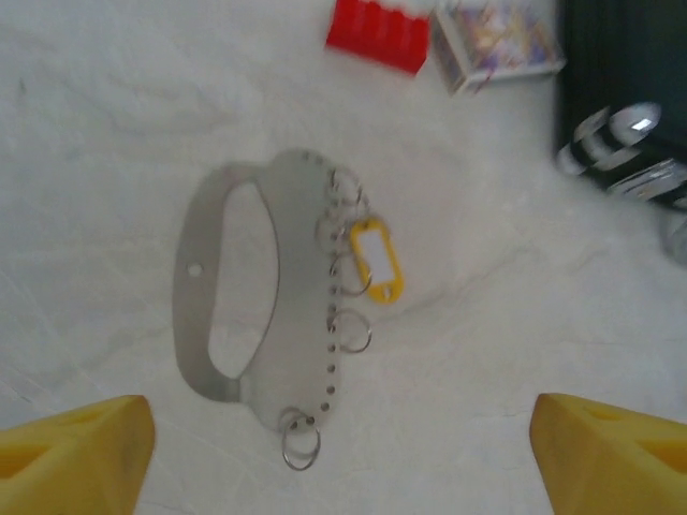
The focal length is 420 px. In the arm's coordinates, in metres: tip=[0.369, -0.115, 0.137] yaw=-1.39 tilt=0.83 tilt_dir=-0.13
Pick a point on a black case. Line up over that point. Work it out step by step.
Black case: pixel (633, 64)
Going straight down, the gripper lands at: (262, 409)
Error right in the picture ≈ 0.203 m
Error up in the picture ≈ 0.194 m
Picture right, in the arm's axes = (cos(yaw), sin(yaw)) = (cos(-1.39), sin(-1.39)) = (0.180, -0.984)
Picture up, in the arm's axes = (-sin(yaw), cos(yaw)) = (0.984, 0.180)
Move = error right × picture right + error up × picture up = 0.203 × (0.180, -0.984) + 0.194 × (0.984, 0.180) = (0.227, -0.165) m
Target = tip + move = (0.369, -0.115) + (0.227, -0.165) = (0.596, -0.280) m
Distance to move = √(0.227² + (-0.165)²) = 0.281 m
Lined up already (within 0.02 m)? 0.281 ≥ 0.02, so no
